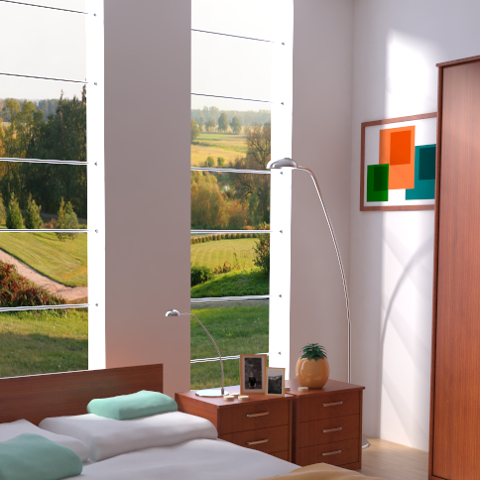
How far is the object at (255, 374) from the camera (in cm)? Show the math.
Opposite edges: (252, 354), (252, 394)
True span ≈ 19.5 cm
Span in the image = 394 - 354 = 40 px
Focal length ≈ 880 px
Distance = focal length × true span / span in the image = 880 × 19.5 / 40 = 429.0 cm
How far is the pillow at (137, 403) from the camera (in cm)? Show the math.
Opposite edges: (89, 413), (172, 398)
True span ≈ 38.0 cm
Span in the image = √((172 - 89)² + (413 - 398)²) = 84 px
Distance = focal length × true span / span in the image = 880 × 38.0 / 84 = 398.1 cm
